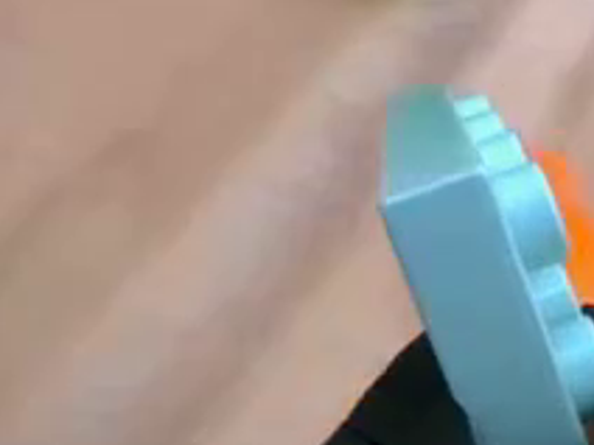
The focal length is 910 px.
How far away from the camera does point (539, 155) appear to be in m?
0.331

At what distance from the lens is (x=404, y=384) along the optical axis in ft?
0.269

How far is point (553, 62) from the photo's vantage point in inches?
15.05

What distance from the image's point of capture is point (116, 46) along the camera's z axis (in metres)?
0.299

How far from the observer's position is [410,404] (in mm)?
78

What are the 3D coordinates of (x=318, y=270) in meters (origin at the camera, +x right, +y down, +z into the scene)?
(0.008, 0.015, 0.293)

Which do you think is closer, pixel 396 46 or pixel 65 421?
pixel 65 421

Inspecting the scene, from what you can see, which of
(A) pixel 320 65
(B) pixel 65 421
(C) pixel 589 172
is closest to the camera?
(B) pixel 65 421

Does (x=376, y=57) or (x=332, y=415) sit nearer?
(x=332, y=415)

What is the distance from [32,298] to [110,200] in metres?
0.037

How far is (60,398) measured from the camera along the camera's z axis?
24.8 cm

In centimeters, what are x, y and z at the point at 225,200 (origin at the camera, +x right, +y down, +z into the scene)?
(-2.1, -0.7, 29.1)

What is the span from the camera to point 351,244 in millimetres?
301

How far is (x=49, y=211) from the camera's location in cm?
26.8

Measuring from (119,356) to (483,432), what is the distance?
0.192m

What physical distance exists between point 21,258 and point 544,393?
0.206 metres

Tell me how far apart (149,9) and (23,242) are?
0.309 ft
